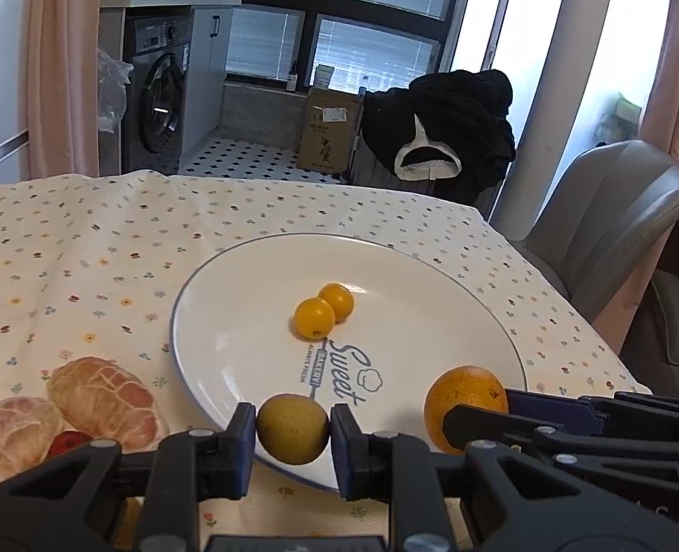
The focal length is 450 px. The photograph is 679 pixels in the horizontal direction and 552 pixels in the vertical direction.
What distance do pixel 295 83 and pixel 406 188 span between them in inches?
65.86

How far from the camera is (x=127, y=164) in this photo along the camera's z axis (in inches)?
60.28

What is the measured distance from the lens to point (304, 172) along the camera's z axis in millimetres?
2458

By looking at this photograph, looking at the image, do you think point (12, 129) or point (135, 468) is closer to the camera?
point (135, 468)

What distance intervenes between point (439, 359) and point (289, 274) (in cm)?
11.7

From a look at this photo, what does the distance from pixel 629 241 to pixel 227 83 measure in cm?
238.4

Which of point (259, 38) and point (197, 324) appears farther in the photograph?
point (259, 38)

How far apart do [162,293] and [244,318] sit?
69 millimetres

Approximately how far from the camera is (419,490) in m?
0.08

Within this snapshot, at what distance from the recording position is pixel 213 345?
243 mm

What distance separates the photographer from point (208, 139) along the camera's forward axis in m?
2.54

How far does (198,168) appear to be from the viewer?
2219 millimetres

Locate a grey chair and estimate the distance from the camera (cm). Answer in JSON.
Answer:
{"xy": [614, 218], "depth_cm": 97.4}

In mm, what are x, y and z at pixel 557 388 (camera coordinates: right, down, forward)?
(169, 82, 308)

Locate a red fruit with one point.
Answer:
[68, 442]

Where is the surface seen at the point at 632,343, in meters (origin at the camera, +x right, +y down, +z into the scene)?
(0.929, 0.190, 1.185)

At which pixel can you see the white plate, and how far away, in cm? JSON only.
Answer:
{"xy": [240, 290], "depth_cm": 28.2}

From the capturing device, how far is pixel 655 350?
1.08 meters

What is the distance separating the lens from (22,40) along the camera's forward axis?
759 millimetres

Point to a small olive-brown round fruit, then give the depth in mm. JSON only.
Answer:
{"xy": [293, 427], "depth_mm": 132}

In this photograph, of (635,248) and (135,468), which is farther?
(635,248)
